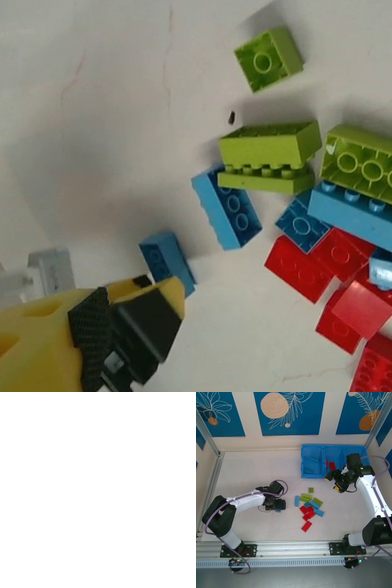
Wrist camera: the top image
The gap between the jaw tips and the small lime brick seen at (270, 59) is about 0.197 metres.
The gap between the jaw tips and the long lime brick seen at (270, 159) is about 0.193 metres.
